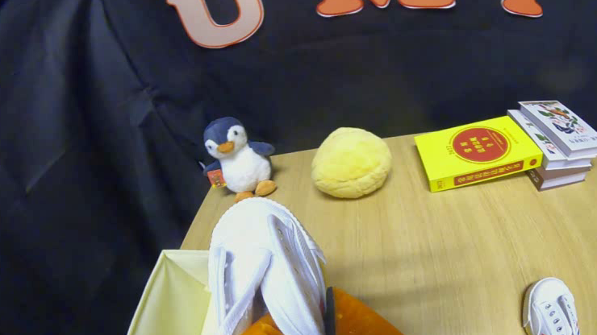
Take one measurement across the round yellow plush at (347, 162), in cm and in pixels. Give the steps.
Physical span ≈ 14.9 cm
Edges: (318, 149), (385, 180)
Apparent span = √((385 − 318)² + (180 − 149)²) = 74 px
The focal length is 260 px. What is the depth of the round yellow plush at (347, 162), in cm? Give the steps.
Distance = focal length × physical span / apparent span = 260 × 14.9 / 74 = 52.4 cm
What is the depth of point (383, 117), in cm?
71.5
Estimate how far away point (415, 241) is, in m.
0.42
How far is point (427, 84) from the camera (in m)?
0.62
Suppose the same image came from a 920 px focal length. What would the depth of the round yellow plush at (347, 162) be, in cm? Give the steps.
Distance = focal length × physical span / apparent span = 920 × 14.9 / 74 = 185.2 cm
